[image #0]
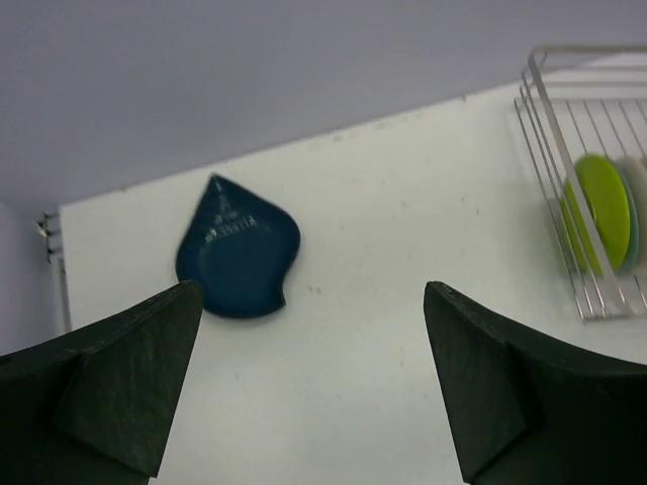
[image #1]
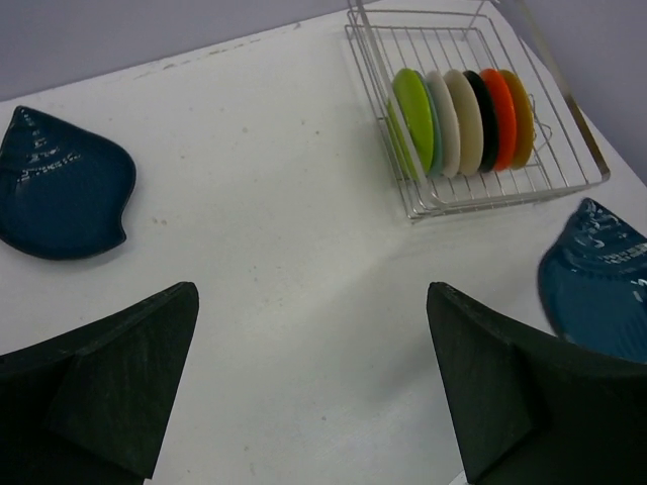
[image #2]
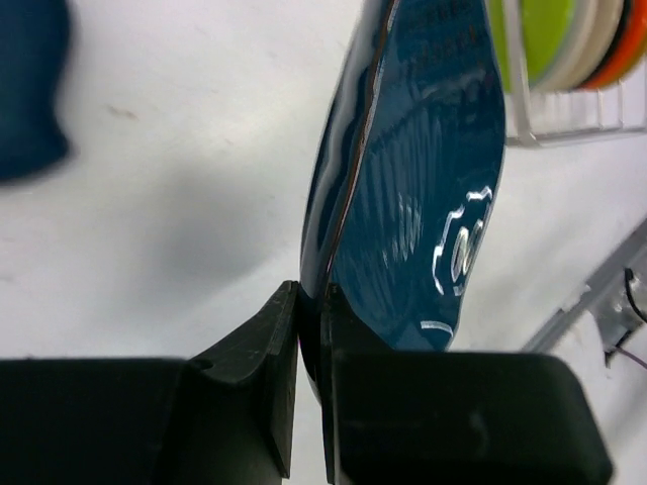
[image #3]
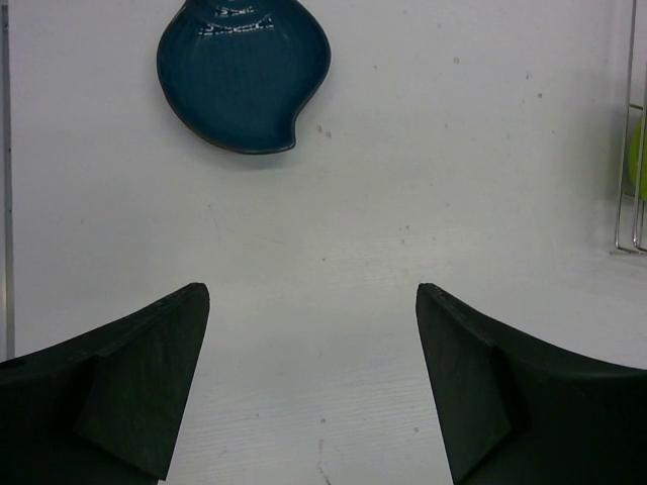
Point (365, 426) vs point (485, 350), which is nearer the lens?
point (485, 350)

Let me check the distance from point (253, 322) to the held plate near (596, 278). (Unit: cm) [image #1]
~54.1 centimeters

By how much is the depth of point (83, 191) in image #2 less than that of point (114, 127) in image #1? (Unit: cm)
23.8 centimeters

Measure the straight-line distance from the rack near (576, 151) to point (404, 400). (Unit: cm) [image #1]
~57.3 centimeters

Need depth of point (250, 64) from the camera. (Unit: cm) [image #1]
~61.8 centimeters

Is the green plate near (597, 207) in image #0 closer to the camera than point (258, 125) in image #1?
yep

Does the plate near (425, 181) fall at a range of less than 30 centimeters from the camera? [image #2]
yep

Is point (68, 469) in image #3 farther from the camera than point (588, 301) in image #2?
nope

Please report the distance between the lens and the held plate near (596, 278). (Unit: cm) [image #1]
~62.3 centimeters

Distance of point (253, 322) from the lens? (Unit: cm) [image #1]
~48.2 centimeters

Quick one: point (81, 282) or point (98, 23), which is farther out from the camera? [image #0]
point (81, 282)

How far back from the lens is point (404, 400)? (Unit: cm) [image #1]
~49.2 centimeters

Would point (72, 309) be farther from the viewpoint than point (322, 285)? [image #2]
yep

